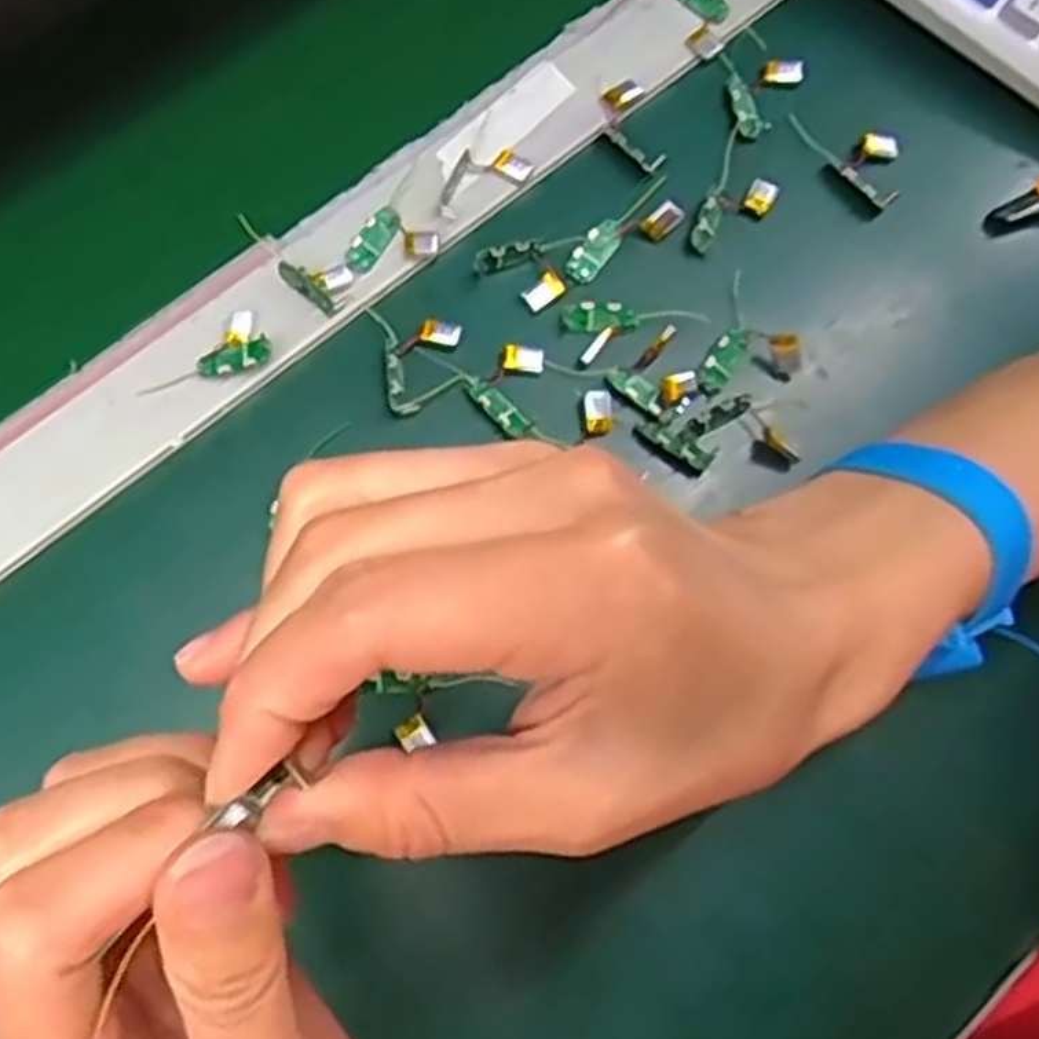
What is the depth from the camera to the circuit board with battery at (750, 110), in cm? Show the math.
Edges: (802, 61), (737, 139)
True size across the view ≈ 4.2 cm
Size in the image = √((802 - 737)² + (139 - 61)²) = 102 px
Focal length ≈ 1090 px
Distance = focal length · true size / size in the image = 1090 · 4.2 / 102 = 44.9 cm
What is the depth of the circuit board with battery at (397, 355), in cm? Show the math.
Edges: (363, 314), (456, 384)
True size across the view ≈ 4.3 cm
Size in the image = √((456 - 363)² + (384 - 314)²) = 116 px
Distance = focal length · true size / size in the image = 1090 · 4.3 / 116 = 40.4 cm
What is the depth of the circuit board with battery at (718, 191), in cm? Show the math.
Edges: (758, 121), (692, 255)
True size across the view ≈ 5.9 cm
Size in the image = √((758 - 692)² + (255 - 121)²) = 149 px
Distance = focal length · true size / size in the image = 1090 · 5.9 / 149 = 43.2 cm
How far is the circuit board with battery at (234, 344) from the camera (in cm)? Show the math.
Edges: (197, 360), (271, 359)
True size across the view ≈ 2.8 cm
Size in the image = √((271 - 197)² + (360 - 359)²) = 74 px
Distance = focal length · true size / size in the image = 1090 · 2.8 / 74 = 41.2 cm
